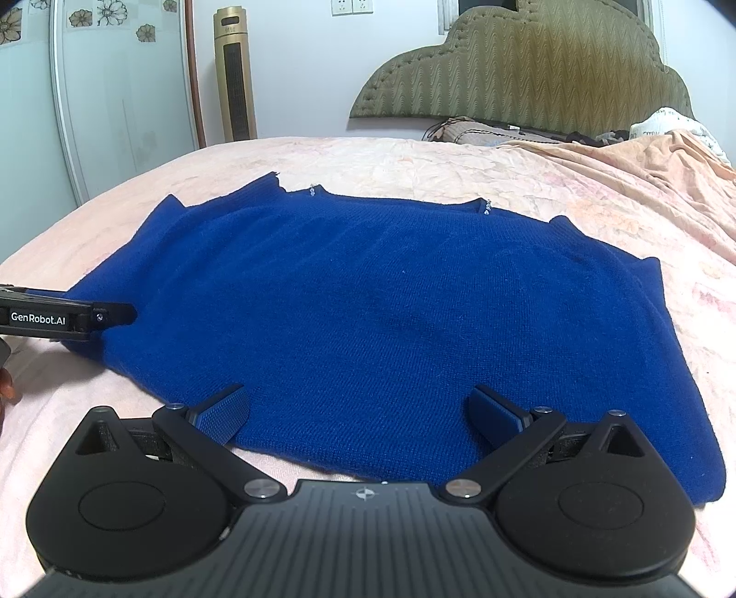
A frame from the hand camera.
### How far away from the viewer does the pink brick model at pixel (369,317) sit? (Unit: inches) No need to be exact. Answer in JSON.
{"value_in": null}

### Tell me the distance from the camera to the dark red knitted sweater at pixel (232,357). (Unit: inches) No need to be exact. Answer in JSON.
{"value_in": null}

